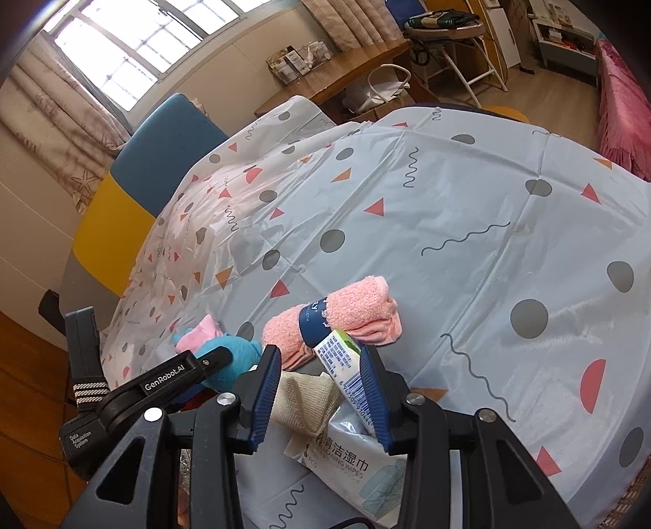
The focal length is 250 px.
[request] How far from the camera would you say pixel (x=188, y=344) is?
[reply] 10.3 inches
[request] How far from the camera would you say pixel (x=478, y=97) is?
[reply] 36.1 inches
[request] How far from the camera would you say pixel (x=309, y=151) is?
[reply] 17.2 inches
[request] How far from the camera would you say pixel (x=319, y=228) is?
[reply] 12.0 inches
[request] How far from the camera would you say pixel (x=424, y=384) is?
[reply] 6.4 inches
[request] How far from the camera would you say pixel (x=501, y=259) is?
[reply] 6.5 inches
